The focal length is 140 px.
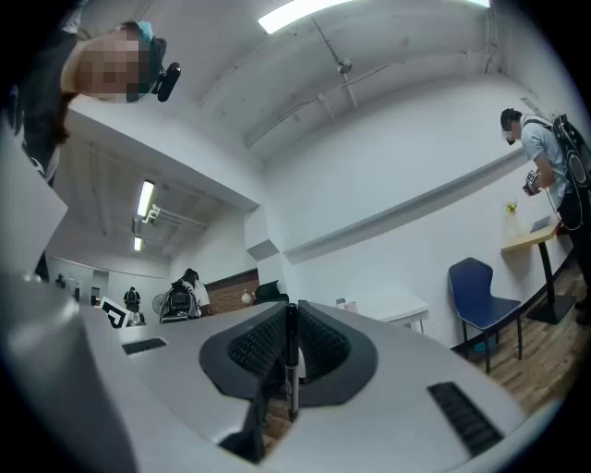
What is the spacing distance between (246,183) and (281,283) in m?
1.38

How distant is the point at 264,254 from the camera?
1744 mm

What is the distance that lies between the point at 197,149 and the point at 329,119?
6.506ft

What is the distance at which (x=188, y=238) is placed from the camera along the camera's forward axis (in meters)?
3.91

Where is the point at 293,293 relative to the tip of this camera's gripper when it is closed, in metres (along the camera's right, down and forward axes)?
(-0.016, 0.626, 1.407)

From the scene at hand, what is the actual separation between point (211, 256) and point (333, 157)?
2.94m

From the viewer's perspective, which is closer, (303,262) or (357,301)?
(357,301)

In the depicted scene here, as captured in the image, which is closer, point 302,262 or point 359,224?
point 359,224

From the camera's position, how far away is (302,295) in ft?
5.14

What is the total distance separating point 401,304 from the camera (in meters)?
0.72

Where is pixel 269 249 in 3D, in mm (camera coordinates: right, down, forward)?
(-319, 198, 1685)

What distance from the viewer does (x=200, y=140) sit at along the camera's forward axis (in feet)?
4.28

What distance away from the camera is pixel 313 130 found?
2.01 meters

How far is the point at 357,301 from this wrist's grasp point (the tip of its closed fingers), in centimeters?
142.9

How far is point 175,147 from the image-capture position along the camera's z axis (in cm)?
100.2

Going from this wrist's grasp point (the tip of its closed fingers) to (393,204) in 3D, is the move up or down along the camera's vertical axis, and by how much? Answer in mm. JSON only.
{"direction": "up", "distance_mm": 325}

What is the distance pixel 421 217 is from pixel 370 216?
0.54 meters

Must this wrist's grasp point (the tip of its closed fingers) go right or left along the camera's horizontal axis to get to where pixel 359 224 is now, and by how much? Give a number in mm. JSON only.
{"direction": "right", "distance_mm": 667}

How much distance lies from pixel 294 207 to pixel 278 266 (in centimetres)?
76.6

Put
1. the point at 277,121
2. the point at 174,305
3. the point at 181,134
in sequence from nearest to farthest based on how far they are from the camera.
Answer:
the point at 174,305 → the point at 181,134 → the point at 277,121

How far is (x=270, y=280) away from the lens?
5.339 ft

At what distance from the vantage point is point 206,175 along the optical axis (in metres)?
1.27

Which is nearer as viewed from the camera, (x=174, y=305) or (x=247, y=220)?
(x=174, y=305)

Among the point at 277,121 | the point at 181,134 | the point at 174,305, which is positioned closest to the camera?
the point at 174,305

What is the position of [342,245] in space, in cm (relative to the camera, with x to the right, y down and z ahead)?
(51.4, 12.6, 147.9)

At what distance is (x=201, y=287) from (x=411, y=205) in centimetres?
242.7

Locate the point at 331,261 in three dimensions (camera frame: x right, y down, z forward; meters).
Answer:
(0.396, 0.311, 1.496)
